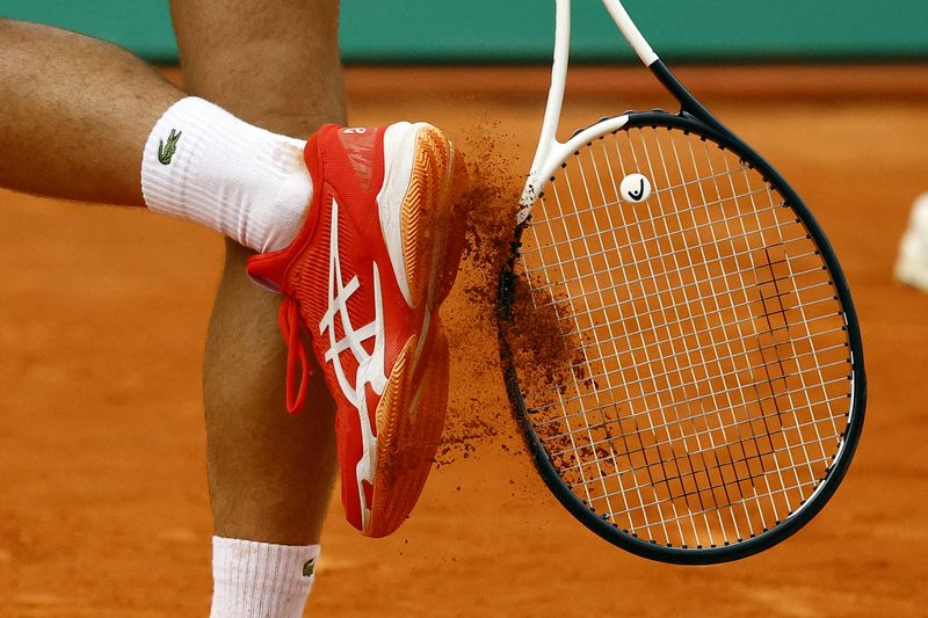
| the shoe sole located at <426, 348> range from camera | 1.41m |
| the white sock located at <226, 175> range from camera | 1.38m |
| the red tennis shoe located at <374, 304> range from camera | 1.40m |
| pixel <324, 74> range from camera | 1.48m |
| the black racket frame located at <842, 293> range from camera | 1.55m |
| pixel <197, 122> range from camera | 1.39m |
